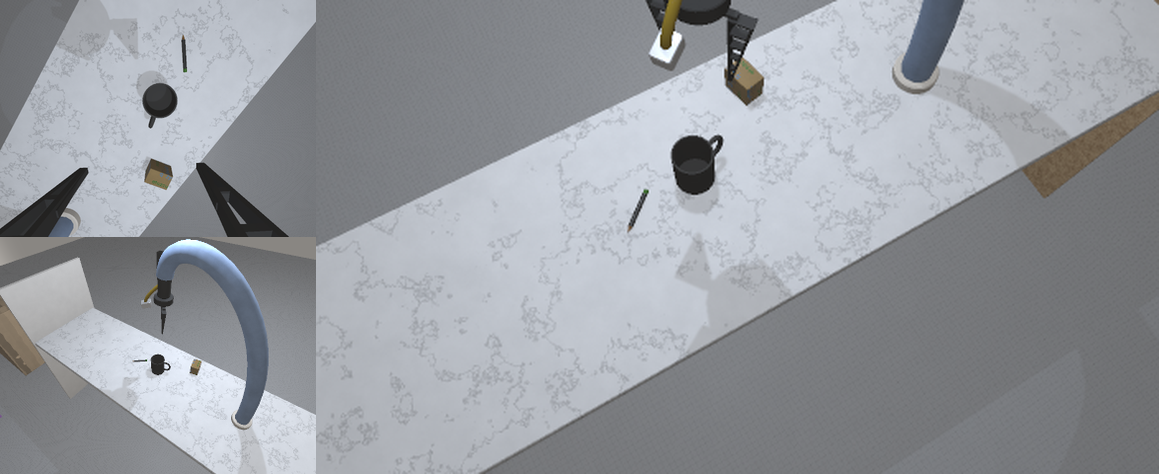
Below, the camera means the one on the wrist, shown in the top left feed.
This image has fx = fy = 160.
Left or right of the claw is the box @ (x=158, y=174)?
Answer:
Right
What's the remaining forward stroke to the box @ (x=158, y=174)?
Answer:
About 10 in
